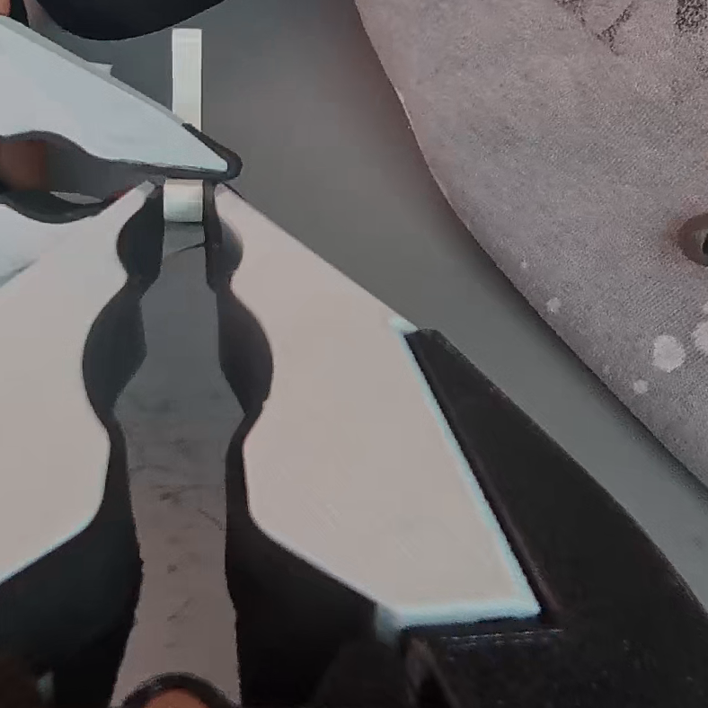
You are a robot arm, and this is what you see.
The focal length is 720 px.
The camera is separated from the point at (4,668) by 5.7 centimetres.
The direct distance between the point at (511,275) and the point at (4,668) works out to 18.6 centimetres.
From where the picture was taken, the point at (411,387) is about 9.2 centimetres away.
